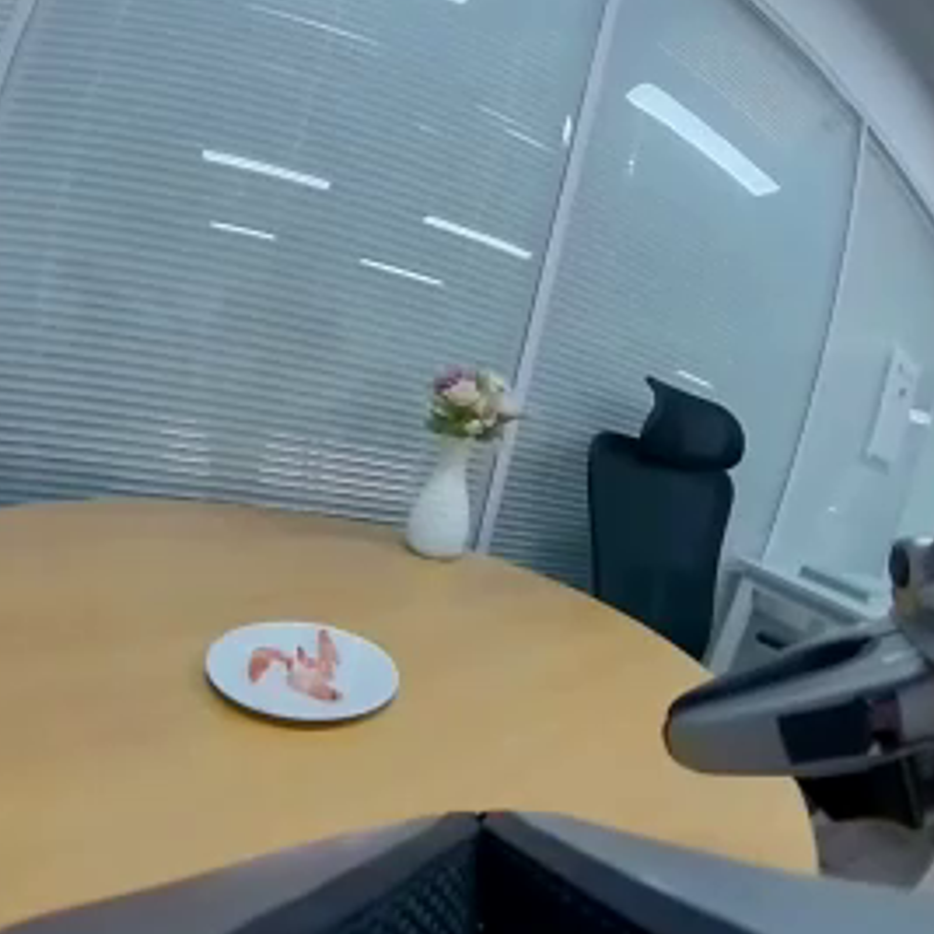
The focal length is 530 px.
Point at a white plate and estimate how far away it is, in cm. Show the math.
Position in the image: (250, 666)
Opposite edges: (208, 671), (397, 671)
Size in the image = 397 − 208 = 189 px
Physical size ≈ 15.1 cm
Distance = focal length × physical size / size in the image = 530 × 15.1 / 189 = 42.3 cm
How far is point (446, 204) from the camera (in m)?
0.916
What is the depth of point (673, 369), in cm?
122.1
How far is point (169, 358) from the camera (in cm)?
82.7
